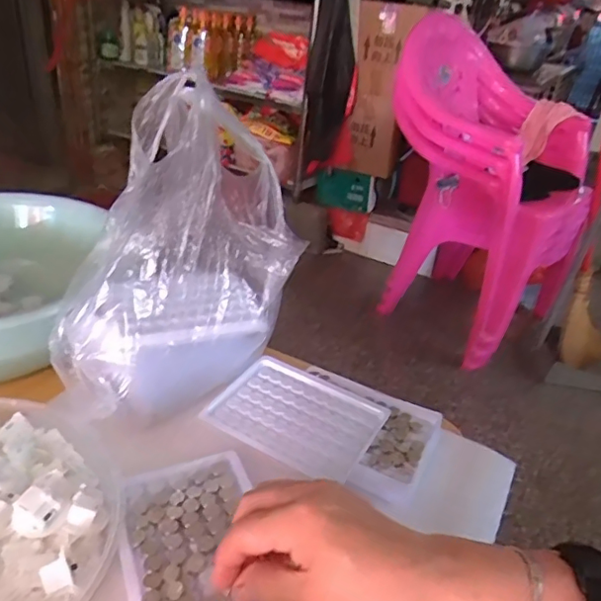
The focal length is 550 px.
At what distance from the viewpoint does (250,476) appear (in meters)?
0.415

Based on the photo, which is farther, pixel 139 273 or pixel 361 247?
pixel 361 247

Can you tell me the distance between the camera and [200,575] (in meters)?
0.347

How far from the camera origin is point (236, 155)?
2556mm

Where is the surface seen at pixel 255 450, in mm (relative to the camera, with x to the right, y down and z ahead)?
(-34, 113, 419)

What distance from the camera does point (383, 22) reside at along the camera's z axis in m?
2.287

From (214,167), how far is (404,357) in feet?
5.256

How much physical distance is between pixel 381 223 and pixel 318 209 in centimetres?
29.4

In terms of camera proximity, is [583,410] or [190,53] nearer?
[583,410]

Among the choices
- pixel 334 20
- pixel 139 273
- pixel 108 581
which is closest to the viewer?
pixel 108 581

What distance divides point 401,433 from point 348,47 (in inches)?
83.59

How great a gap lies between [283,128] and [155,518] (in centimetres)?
237.1

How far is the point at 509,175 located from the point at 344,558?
4.803 ft

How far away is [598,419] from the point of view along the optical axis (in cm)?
170.7

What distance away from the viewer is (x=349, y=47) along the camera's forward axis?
2.247 meters

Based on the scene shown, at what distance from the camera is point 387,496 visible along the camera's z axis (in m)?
0.411

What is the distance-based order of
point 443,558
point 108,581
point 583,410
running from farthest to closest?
point 583,410 → point 108,581 → point 443,558

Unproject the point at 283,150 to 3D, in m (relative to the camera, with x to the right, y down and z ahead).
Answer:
(-0.077, -0.669, 2.470)

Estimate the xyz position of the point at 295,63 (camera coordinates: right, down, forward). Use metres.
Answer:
(-0.025, -1.074, 2.510)

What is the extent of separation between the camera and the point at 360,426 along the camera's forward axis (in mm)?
448

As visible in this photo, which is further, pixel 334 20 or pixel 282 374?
pixel 334 20

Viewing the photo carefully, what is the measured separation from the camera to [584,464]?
1520 millimetres

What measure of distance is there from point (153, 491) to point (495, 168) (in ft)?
5.045
